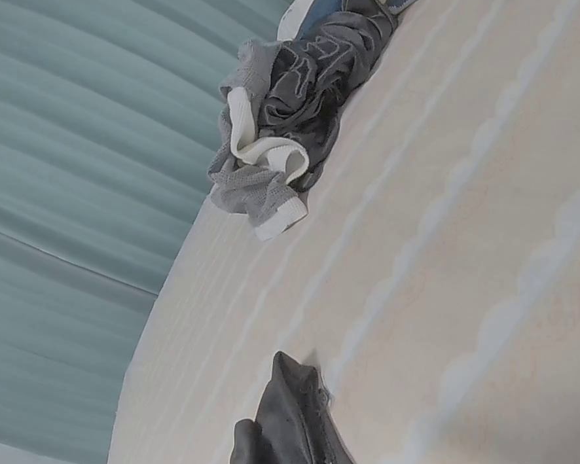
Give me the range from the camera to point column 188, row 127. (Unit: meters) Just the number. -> 1.552
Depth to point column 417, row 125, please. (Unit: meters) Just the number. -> 0.244
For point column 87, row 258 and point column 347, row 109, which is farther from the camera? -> point column 87, row 258
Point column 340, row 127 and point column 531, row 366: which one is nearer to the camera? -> point column 531, row 366
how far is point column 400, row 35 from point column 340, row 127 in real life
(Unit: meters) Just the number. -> 0.139
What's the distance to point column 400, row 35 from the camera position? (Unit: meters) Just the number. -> 0.378
